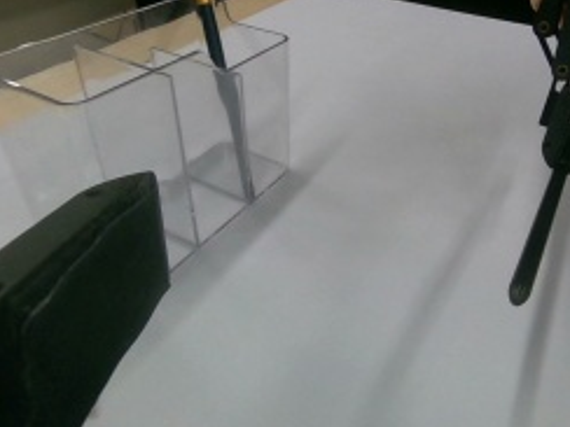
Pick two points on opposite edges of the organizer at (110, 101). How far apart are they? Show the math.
Actual span ≈ 12.9 cm
Edge pixels: (19, 180), (286, 96)
Apparent span = √((286 − 19)² + (180 − 96)²) = 280 px
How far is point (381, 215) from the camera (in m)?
0.282
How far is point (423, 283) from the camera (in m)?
0.242
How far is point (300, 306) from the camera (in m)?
0.226
